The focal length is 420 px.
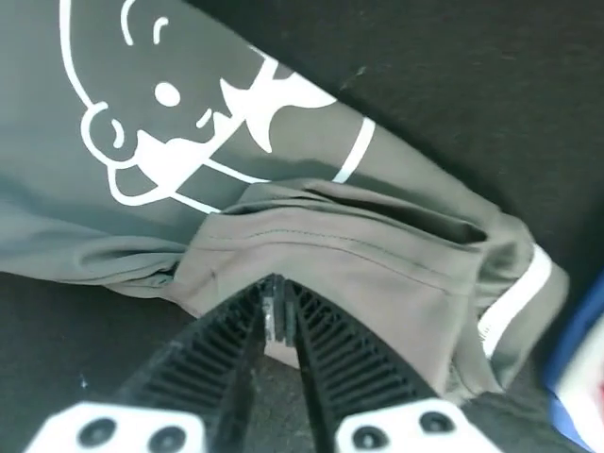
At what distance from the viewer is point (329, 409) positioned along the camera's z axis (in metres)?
0.085

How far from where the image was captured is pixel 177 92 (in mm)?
189

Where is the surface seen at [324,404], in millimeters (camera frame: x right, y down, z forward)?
(1, 36, 86)

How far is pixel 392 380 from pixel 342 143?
119 mm

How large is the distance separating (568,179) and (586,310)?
68mm

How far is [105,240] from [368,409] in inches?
5.40

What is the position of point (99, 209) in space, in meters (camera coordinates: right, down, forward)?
(-0.095, -0.008, 0.186)

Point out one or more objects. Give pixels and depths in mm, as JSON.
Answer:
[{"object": "shirt", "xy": [330, 254], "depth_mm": 177}]

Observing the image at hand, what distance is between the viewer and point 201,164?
7.34 inches

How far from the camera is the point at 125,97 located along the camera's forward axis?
190mm

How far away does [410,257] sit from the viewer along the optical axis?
17.8 centimetres

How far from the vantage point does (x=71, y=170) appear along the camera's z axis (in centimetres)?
18.4

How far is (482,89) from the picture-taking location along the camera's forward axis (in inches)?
7.63

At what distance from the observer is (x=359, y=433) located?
75 millimetres

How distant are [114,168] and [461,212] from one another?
152mm
